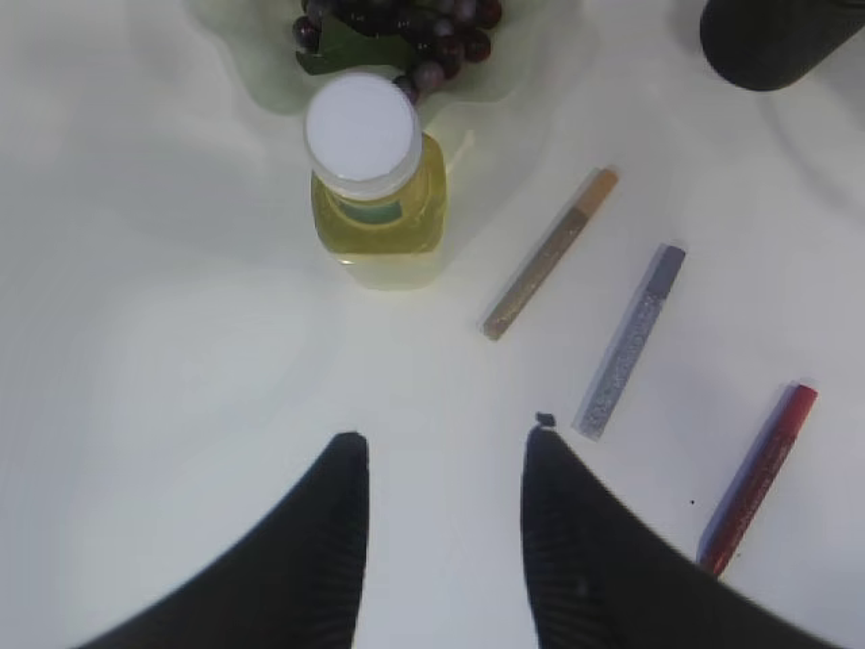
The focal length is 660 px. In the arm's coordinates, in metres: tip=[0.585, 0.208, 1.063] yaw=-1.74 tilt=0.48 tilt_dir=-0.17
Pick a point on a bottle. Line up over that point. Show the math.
Bottle: at (380, 183)
Where the gripper would land: (438, 404)
Offset right in the image ≈ -0.022 m
Offset up in the image ≈ 0.085 m
Image right, in the arm's axes = (cos(yaw), sin(yaw)) = (cos(-1.74), sin(-1.74)) = (-0.168, -0.986)
Image up, in the arm's axes = (-sin(yaw), cos(yaw)) = (0.986, -0.168)
Move = offset right × image right + offset up × image up = -0.022 × (-0.168, -0.986) + 0.085 × (0.986, -0.168) = (0.088, 0.007) m
Goal = tip + move = (0.585, 0.208) + (0.088, 0.007) = (0.673, 0.215) m
Distance to move = √(0.088² + 0.007²) = 0.088 m
Lined up already (within 0.02 m)? 0.088 ≥ 0.02, so no
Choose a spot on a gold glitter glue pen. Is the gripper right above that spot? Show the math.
Gold glitter glue pen: at (589, 202)
Where the gripper would land: (438, 404)
Offset right in the image ≈ 0.095 m
Offset up in the image ≈ 0.128 m
Image right, in the arm's axes = (cos(yaw), sin(yaw)) = (cos(-1.74), sin(-1.74)) = (-0.168, -0.986)
Image up, in the arm's axes = (-sin(yaw), cos(yaw)) = (0.986, -0.168)
Move = offset right × image right + offset up × image up = 0.095 × (-0.168, -0.986) + 0.128 × (0.986, -0.168) = (0.110, -0.115) m
Goal = tip + move = (0.585, 0.208) + (0.110, -0.115) = (0.695, 0.093) m
Distance to move = √(0.110² + (-0.115)²) = 0.159 m
Lined up (within 0.02 m)? 0.159 ≥ 0.02, so no
